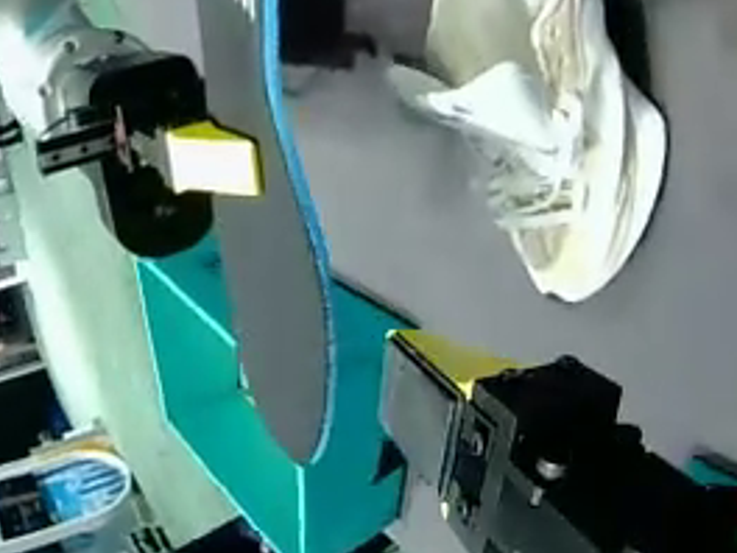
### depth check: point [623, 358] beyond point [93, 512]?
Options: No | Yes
No

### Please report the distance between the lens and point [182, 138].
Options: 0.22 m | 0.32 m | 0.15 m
0.22 m

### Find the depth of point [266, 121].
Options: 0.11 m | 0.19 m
0.19 m

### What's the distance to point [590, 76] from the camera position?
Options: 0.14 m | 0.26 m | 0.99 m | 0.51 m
0.26 m

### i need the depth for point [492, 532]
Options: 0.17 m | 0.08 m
0.08 m

